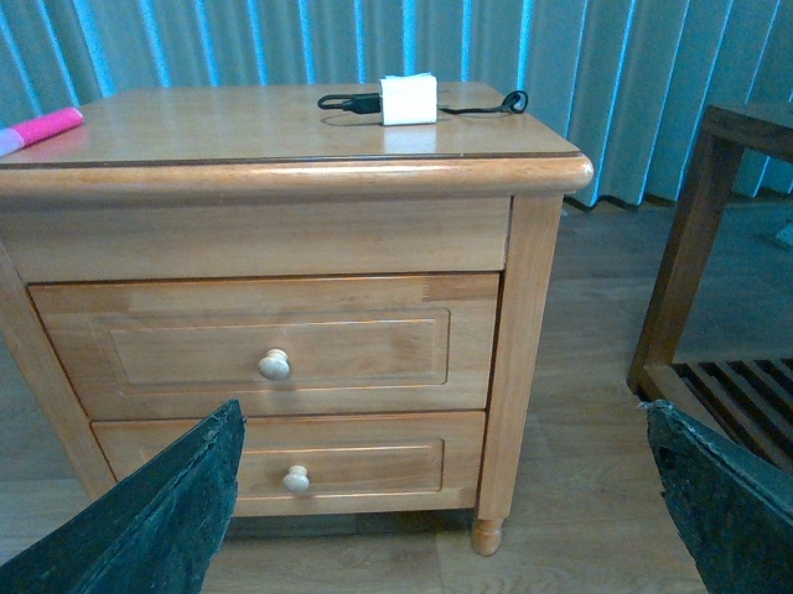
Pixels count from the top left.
<question>If a list named the drawer located at <398, 343> as the bulky one and the knob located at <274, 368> as the compact one, would the list contain an error?</question>
<answer>No.</answer>
<question>To describe the drawer located at <398, 343> compared to the knob in real life, which word is accurate, bigger or smaller?</question>
<answer>Bigger.</answer>
<question>Is it true that the knob is anywhere but the right half of the image?</question>
<answer>Yes.</answer>
